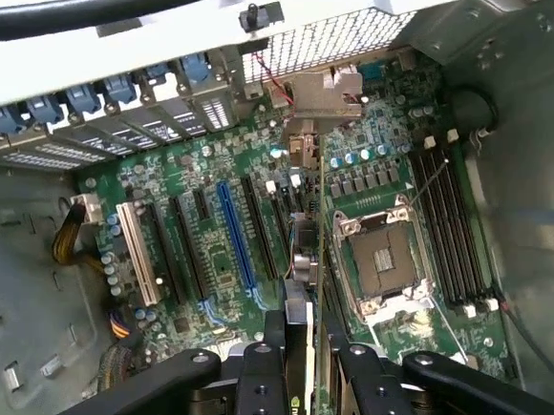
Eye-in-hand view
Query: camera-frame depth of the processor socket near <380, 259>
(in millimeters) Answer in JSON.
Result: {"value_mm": 322}
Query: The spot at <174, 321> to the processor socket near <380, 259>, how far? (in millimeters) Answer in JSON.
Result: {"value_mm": 184}
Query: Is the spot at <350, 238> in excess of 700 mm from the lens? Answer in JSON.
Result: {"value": false}
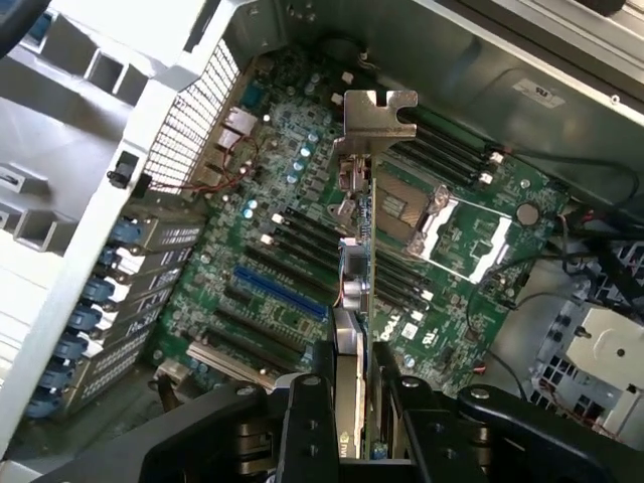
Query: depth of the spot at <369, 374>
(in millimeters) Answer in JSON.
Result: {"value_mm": 142}
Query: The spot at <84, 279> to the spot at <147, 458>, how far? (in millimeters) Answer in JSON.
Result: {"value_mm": 164}
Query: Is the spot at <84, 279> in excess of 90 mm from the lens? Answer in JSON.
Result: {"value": true}
